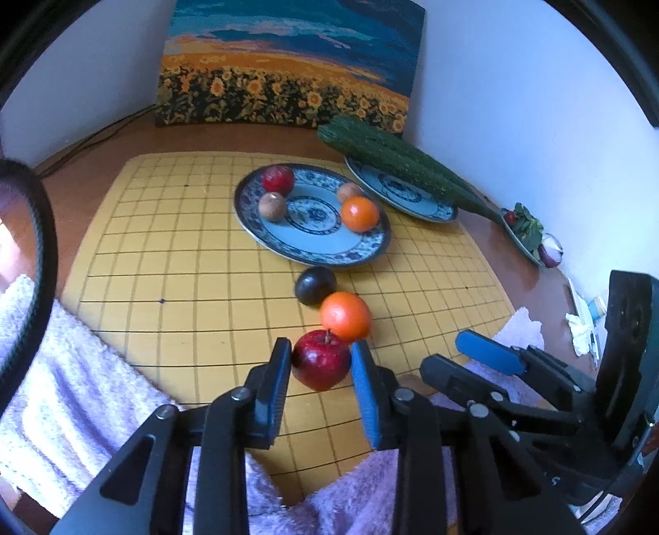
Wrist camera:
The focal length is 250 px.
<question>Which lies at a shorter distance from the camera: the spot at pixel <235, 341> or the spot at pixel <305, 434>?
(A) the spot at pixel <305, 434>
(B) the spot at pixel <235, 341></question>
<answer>A</answer>
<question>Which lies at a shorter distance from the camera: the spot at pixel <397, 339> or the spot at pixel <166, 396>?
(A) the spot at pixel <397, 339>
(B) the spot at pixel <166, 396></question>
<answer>B</answer>
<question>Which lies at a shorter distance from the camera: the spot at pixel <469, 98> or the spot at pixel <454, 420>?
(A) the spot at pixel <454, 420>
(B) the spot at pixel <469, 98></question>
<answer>A</answer>
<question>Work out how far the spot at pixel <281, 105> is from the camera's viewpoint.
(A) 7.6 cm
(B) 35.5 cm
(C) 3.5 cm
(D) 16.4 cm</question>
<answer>B</answer>
